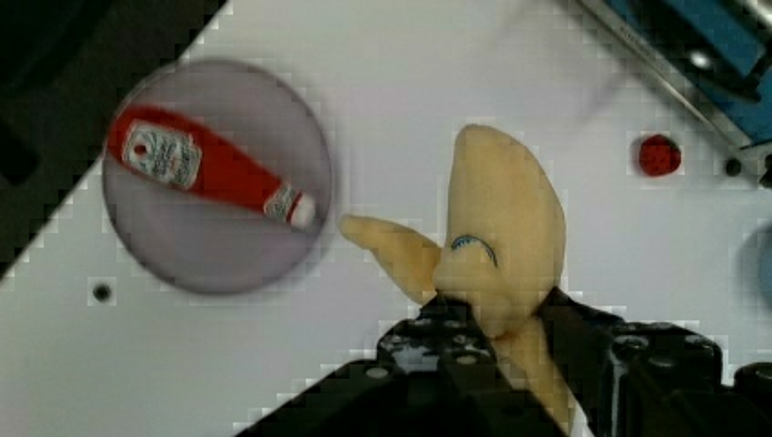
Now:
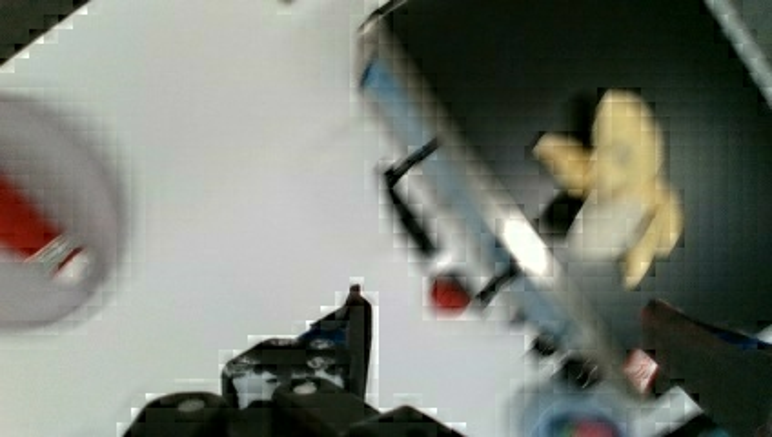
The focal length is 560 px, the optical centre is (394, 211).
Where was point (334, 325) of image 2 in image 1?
on the gripper
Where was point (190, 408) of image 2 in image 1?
on the gripper
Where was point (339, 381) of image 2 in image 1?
on the gripper
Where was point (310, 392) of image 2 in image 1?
on the gripper
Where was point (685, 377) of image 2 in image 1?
on the gripper
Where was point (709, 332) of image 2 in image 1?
on the gripper
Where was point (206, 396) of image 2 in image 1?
on the gripper
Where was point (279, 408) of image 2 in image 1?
on the gripper
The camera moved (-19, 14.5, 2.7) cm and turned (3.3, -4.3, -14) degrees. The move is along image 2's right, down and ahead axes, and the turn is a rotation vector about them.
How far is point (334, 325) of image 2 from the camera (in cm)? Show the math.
Same point in image 1: it moves with the camera, so can't triangulate
Estimated depth ≈ 13.4 cm
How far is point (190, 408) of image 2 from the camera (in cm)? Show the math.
Same point in image 1: it moves with the camera, so can't triangulate
Estimated depth ≈ 9.4 cm
